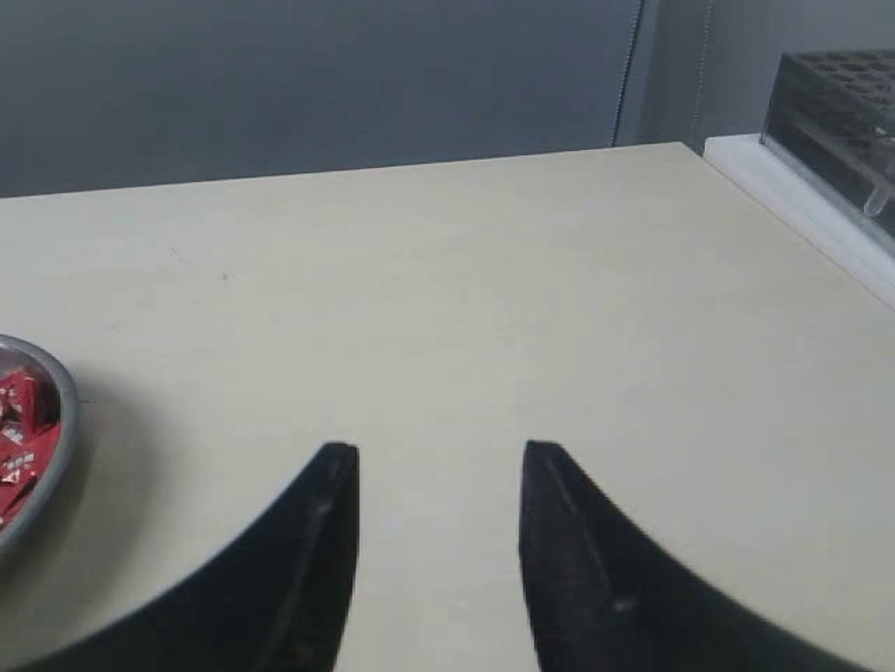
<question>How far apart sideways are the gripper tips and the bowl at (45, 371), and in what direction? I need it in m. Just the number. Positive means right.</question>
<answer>-0.208</answer>
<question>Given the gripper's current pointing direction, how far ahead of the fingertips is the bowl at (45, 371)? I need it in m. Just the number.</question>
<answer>0.233</answer>
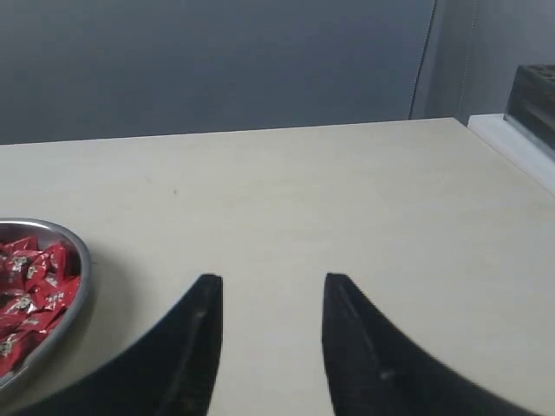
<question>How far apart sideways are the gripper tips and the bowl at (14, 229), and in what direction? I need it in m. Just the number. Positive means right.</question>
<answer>-0.251</answer>
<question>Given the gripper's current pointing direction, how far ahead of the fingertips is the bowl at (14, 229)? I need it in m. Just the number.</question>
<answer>0.282</answer>
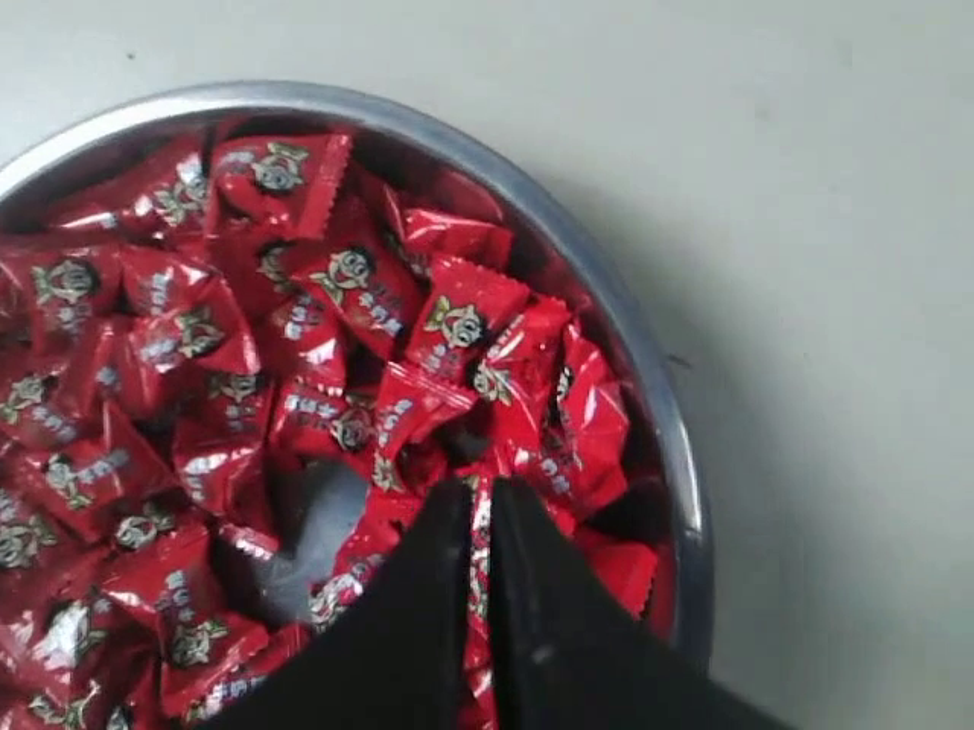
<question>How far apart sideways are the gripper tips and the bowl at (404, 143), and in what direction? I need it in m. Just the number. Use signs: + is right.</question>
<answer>-0.019</answer>
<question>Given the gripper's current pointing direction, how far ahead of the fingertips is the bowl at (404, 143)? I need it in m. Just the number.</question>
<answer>0.091</answer>
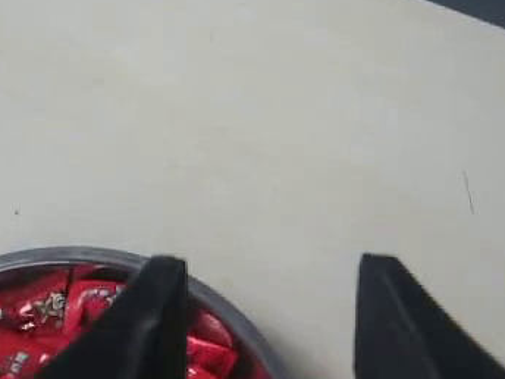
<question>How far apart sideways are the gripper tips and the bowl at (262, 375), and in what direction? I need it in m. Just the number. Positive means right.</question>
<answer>-0.005</answer>
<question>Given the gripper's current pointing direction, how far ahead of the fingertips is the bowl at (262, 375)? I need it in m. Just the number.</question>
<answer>0.163</answer>
